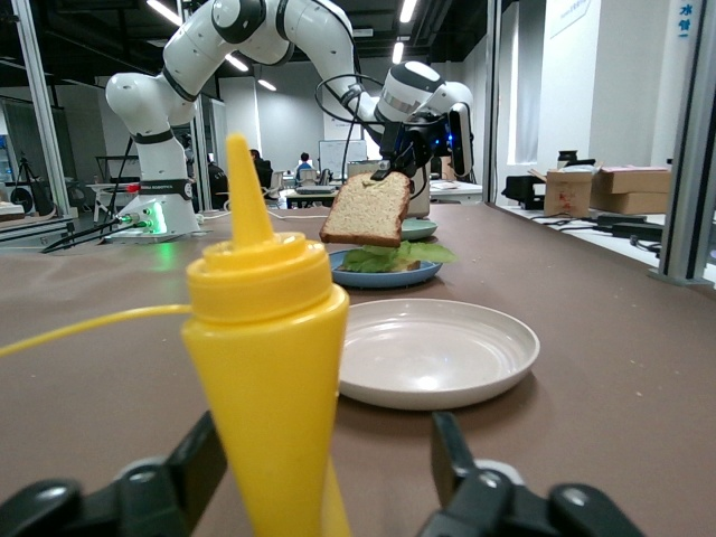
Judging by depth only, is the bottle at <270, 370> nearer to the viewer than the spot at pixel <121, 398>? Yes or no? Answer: yes
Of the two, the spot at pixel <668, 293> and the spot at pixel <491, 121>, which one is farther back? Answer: the spot at pixel <491, 121>
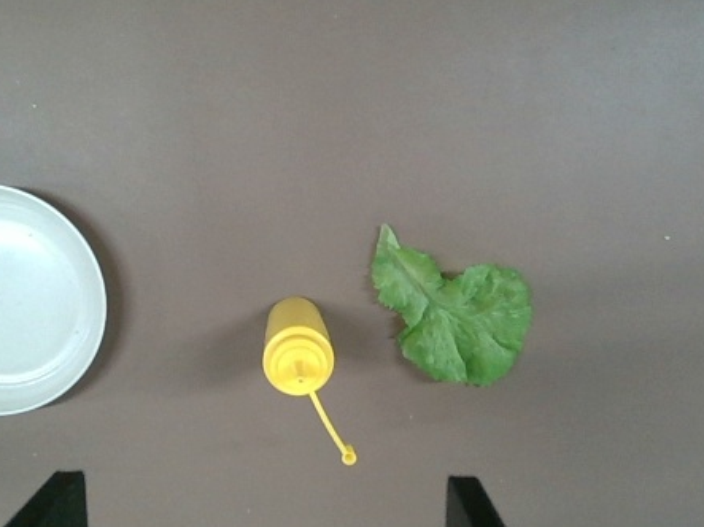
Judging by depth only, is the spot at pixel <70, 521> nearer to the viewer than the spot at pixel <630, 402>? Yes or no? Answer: yes
